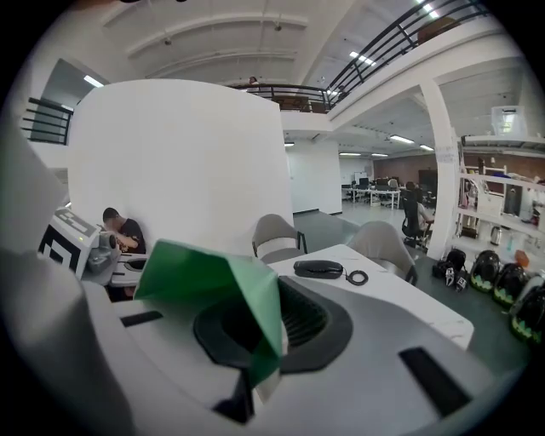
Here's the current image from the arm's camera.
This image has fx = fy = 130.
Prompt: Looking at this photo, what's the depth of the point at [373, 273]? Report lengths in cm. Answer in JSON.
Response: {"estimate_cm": 41.5}

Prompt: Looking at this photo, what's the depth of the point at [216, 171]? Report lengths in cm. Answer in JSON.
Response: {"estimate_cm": 116.2}

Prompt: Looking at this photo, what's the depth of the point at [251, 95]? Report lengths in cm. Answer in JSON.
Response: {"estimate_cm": 109.5}

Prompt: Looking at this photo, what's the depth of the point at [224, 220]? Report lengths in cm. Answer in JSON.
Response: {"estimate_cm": 128.3}

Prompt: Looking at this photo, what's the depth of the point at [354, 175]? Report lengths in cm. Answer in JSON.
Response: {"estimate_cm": 456.6}

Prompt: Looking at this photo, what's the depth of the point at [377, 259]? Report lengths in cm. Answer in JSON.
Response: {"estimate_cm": 75.6}

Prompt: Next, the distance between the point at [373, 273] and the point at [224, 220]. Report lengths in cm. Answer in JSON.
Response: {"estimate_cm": 128.1}

